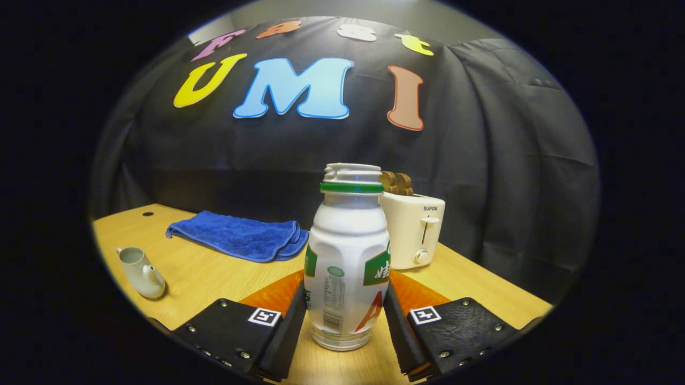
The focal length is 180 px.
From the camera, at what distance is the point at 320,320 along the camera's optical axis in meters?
0.10

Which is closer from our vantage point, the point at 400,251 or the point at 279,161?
the point at 400,251

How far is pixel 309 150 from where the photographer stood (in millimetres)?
443

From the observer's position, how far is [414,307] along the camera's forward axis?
7.5 cm

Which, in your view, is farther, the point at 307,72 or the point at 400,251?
the point at 307,72

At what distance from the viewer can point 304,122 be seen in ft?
1.38

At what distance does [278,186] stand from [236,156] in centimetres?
16.7

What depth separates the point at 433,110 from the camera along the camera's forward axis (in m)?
0.52

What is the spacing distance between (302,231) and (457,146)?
65.5 centimetres

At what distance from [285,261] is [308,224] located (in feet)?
0.61

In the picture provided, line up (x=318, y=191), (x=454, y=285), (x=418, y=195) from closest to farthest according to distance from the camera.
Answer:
(x=454, y=285), (x=418, y=195), (x=318, y=191)

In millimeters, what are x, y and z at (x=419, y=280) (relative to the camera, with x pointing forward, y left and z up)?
(264, -143, -181)

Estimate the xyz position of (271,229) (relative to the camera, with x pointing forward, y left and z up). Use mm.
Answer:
(395, 182, -93)

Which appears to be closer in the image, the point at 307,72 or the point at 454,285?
the point at 454,285

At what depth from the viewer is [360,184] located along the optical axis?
0.295 ft

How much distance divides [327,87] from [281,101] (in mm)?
143

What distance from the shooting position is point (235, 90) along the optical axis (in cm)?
36.3

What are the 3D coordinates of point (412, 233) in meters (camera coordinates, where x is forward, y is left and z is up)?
(0.282, -0.123, -0.075)

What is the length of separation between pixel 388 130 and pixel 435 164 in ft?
0.75

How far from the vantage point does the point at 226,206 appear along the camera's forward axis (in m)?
0.44

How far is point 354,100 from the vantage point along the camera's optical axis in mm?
437

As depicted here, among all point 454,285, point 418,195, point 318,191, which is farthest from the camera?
point 318,191

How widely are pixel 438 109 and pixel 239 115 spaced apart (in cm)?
70.8
